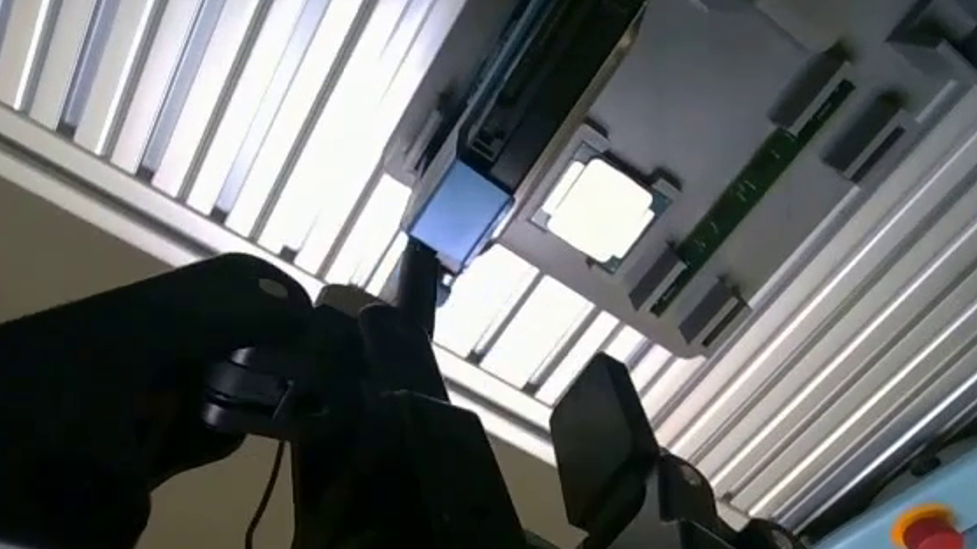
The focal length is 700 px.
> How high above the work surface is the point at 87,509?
approximately 302 mm
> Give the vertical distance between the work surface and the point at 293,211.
approximately 0 mm
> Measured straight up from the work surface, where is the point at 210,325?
approximately 267 mm
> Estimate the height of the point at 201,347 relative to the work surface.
approximately 272 mm
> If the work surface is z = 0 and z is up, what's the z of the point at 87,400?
approximately 289 mm
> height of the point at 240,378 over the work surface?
approximately 268 mm
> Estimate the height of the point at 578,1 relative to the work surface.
approximately 152 mm
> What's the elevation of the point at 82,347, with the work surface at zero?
approximately 280 mm
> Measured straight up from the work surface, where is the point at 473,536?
approximately 294 mm
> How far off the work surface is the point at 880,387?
approximately 0 mm
